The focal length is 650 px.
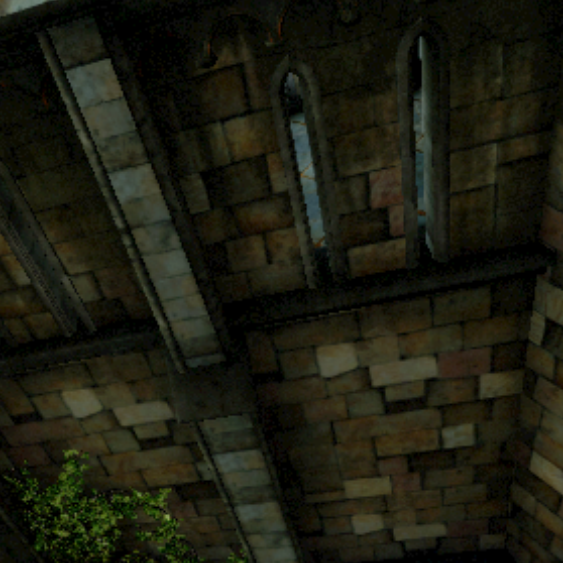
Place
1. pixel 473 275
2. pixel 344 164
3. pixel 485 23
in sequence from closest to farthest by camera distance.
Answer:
pixel 485 23 → pixel 344 164 → pixel 473 275

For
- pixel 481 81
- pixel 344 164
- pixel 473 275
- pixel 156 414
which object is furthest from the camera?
pixel 156 414

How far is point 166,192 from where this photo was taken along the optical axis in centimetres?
519

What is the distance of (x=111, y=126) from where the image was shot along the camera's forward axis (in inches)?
186

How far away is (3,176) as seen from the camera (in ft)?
17.5

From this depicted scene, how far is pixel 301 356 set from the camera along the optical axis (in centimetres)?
749

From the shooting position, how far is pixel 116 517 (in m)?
8.99

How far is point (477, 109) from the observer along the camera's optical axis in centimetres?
568

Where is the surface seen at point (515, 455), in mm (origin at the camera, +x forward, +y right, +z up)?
(9010, 2786, -2173)

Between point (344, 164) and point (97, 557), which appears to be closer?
point (344, 164)

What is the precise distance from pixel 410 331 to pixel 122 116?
411cm

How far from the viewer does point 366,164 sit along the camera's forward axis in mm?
5890

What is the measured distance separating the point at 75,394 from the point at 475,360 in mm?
4571

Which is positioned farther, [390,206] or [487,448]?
[487,448]

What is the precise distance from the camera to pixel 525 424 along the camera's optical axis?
8507mm

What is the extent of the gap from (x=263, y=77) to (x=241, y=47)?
1.04 ft

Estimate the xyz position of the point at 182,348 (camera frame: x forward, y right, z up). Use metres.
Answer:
(6.65, -1.06, -0.69)

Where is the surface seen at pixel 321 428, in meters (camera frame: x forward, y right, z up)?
(8.35, 0.42, -1.83)

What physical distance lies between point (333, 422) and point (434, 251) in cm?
267

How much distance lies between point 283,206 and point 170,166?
46.8 inches

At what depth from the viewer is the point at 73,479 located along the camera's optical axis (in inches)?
331

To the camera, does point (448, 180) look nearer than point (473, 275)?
Yes

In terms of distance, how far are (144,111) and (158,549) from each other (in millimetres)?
7455
